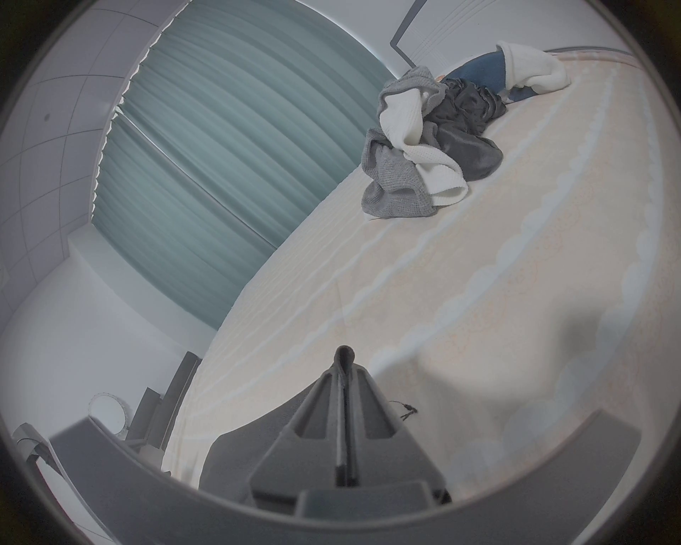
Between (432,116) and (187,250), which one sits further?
(187,250)

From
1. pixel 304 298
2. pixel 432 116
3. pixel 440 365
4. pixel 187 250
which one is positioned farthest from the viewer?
pixel 187 250

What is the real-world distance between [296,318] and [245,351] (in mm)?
200

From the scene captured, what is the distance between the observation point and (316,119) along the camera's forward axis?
3.610 ft

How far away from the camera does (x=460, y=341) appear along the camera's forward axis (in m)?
0.089

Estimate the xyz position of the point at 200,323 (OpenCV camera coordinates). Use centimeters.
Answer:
(-187.9, 68.2, 205.6)

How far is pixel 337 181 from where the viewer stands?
1361 mm

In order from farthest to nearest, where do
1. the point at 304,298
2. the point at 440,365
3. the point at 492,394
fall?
the point at 304,298 → the point at 440,365 → the point at 492,394

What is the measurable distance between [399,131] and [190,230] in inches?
79.87

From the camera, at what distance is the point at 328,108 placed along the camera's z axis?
1059 mm

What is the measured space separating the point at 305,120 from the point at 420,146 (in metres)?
1.396

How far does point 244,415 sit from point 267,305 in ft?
0.936

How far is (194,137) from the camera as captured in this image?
1.039m

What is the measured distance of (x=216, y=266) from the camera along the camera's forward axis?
5.586 ft

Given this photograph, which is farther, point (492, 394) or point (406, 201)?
point (406, 201)

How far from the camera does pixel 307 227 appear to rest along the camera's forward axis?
0.819 metres

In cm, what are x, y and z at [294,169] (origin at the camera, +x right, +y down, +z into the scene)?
(-35.6, -80.2, 128.9)

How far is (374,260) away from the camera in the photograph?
0.692 feet

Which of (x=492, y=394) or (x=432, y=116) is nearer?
(x=492, y=394)

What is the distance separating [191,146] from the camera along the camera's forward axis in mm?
1071

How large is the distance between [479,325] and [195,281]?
2.421 m

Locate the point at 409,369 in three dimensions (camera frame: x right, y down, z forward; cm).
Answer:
(4.3, 5.9, 10.2)

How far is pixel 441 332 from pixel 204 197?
74.56 inches
